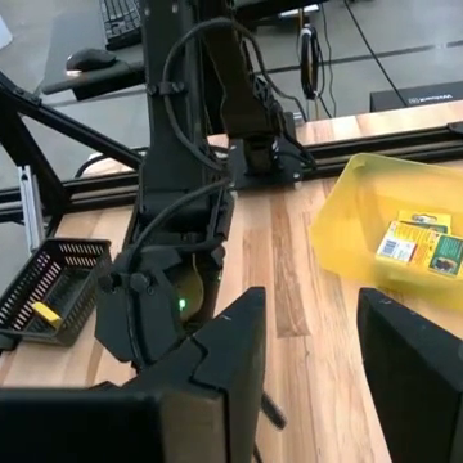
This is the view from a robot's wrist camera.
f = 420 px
[INFO] the translucent yellow pouch distance from viewpoint: 521 mm.
[INFO] width across the black tray: 160 mm.
[INFO] distance between the translucent yellow pouch @ column 426, row 251 and the black tray @ column 50, row 288: 519 mm.
